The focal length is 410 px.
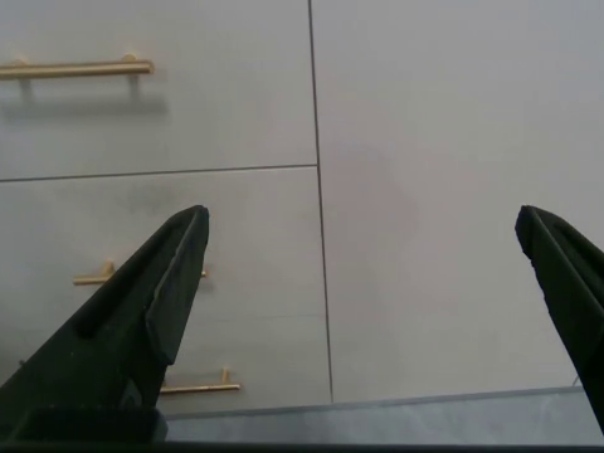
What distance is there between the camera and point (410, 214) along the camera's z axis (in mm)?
427

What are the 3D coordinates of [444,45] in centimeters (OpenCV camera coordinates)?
(11.6, -14.6, 32.3)

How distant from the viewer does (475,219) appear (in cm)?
43.2

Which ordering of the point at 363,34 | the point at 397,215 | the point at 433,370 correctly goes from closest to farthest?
the point at 363,34 < the point at 397,215 < the point at 433,370

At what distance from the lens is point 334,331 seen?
1.777 feet

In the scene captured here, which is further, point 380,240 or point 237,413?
point 237,413

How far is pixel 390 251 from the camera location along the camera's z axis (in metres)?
0.458

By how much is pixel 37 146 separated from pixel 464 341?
0.554m

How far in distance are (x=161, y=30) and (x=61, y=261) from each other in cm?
28.4

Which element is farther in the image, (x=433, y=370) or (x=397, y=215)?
(x=433, y=370)

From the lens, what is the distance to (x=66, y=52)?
1.087 feet

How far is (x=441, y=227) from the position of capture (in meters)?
0.439

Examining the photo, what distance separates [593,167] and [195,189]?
402mm

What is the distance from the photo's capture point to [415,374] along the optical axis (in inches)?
24.06

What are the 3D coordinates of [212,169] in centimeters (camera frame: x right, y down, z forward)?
(-8.3, -5.4, 39.4)

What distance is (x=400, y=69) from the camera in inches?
13.19

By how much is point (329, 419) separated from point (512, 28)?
64.4 cm
